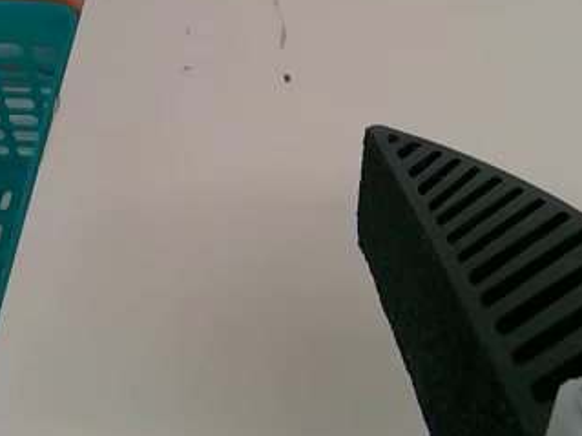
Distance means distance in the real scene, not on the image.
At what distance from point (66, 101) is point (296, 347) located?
0.188 metres

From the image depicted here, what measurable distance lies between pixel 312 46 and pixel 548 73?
5.38 inches

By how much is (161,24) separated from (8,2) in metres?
0.162

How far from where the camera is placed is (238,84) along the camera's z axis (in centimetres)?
40.0

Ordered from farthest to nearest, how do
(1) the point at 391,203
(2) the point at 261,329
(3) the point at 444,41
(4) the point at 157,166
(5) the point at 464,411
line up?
(3) the point at 444,41 → (4) the point at 157,166 → (2) the point at 261,329 → (1) the point at 391,203 → (5) the point at 464,411

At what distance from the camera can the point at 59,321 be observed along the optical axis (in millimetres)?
309

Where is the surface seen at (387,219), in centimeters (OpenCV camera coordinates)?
(1.6, 0.0, 12.2)

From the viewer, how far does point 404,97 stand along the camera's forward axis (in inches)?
15.91

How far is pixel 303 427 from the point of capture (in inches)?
11.59

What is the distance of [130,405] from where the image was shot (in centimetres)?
29.2

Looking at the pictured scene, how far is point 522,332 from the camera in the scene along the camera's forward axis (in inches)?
3.48

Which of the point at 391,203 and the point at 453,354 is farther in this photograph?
the point at 391,203

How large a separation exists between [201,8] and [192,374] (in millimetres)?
239

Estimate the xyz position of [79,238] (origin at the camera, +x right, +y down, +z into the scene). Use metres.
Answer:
(-0.101, 0.010, 0.334)

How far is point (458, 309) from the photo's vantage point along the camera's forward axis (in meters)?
0.094

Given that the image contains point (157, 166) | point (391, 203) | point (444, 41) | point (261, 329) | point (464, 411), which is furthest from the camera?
point (444, 41)

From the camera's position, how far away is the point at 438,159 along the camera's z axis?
0.119 m

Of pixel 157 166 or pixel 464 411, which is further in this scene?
pixel 157 166

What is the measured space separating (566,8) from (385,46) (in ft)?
0.415

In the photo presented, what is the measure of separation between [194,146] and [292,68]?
0.082m

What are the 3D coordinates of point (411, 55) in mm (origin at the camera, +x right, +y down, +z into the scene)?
(71, -97, 424)

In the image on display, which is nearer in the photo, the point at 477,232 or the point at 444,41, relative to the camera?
the point at 477,232

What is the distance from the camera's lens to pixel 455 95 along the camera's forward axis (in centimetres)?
40.8
